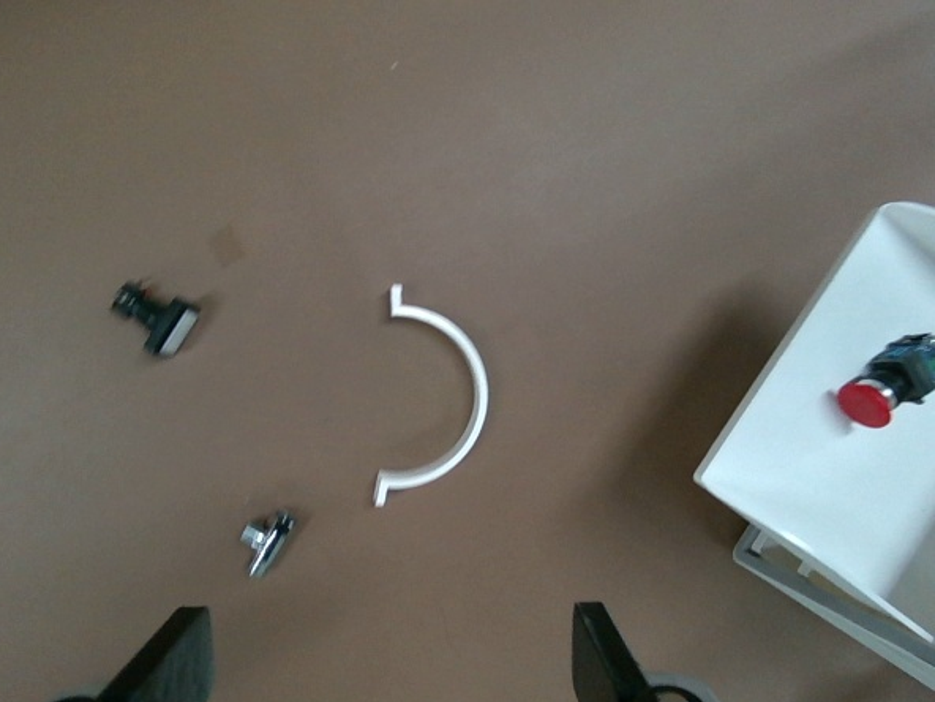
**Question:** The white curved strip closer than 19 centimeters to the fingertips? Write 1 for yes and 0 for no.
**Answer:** 0

